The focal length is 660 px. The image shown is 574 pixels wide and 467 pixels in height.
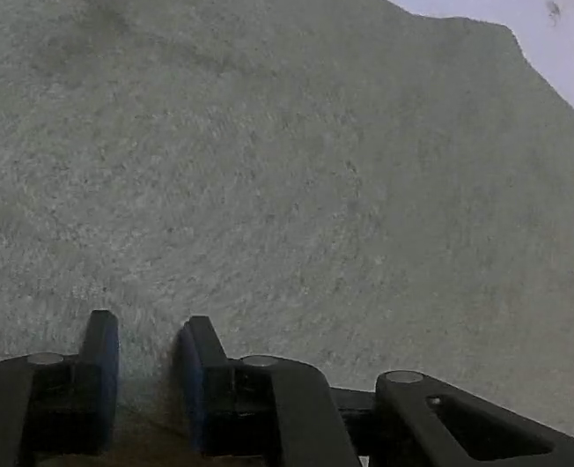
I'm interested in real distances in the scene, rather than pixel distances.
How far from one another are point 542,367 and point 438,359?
53mm

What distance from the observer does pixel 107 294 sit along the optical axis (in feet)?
0.525

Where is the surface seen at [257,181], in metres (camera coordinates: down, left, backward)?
(-0.016, 0.009, -0.202)

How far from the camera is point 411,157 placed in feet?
0.824

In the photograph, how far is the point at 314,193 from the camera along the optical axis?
0.213 m

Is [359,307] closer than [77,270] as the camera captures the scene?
No

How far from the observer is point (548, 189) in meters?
0.288

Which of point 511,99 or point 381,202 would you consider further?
point 511,99

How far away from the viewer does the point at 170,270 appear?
17.2 centimetres

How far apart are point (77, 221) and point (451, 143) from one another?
16.6 cm

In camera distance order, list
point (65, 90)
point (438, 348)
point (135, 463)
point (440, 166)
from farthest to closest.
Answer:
point (440, 166) → point (438, 348) → point (65, 90) → point (135, 463)

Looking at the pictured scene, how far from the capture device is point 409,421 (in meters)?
0.089

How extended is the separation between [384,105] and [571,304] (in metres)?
0.113

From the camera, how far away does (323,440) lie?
0.083 m

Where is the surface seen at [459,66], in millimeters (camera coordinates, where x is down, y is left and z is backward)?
(-77, -85, -302)

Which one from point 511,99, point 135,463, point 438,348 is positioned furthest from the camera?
point 511,99

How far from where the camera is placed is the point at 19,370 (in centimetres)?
9.4

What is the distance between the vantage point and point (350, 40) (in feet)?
0.876

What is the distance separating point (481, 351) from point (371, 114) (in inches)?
3.84

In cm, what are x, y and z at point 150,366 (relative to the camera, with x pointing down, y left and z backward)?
(3.2, 3.2, -15.5)

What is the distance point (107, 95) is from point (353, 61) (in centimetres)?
11.3

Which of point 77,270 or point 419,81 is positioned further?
point 419,81

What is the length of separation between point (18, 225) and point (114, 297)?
0.100ft
